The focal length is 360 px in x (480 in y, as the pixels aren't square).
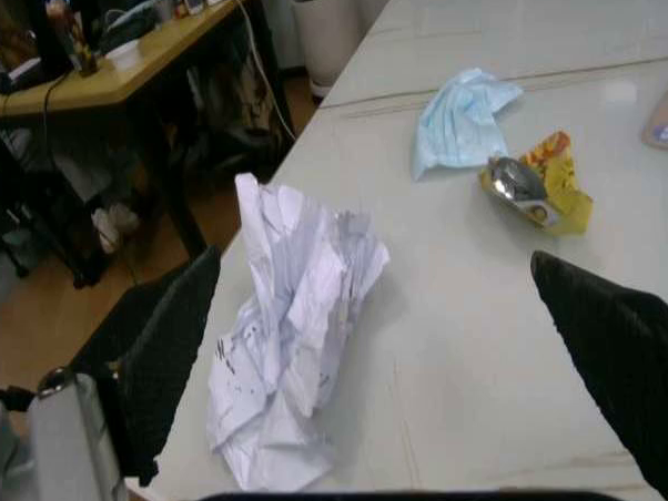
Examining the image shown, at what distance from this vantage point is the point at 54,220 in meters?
1.713

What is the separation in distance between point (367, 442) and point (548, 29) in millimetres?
498

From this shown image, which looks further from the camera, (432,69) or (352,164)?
(432,69)

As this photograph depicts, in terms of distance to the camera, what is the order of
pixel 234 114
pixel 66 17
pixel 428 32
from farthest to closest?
pixel 234 114 → pixel 66 17 → pixel 428 32

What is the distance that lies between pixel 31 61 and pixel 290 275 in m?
1.620

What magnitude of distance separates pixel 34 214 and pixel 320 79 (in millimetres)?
1624

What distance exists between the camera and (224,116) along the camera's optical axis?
6.694 ft

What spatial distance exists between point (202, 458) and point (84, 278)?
1.925 m

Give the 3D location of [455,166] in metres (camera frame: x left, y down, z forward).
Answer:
(-0.119, -0.062, 0.351)

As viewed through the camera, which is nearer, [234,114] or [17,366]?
[17,366]

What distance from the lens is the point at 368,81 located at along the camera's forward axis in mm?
532

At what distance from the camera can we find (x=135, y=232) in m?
2.020

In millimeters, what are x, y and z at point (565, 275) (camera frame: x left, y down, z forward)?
(-67, 5, 102)

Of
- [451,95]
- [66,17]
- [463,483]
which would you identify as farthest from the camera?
[66,17]

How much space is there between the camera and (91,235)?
6.175 feet

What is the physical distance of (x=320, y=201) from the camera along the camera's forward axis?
15.09 inches

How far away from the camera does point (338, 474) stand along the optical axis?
0.695 feet

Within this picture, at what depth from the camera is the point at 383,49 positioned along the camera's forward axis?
0.594 m

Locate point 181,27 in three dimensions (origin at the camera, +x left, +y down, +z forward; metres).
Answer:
(0.547, -0.602, 1.285)

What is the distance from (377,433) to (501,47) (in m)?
0.452

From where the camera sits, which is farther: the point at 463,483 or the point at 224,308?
the point at 224,308

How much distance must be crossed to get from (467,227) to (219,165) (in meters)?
1.758

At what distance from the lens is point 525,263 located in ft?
0.881
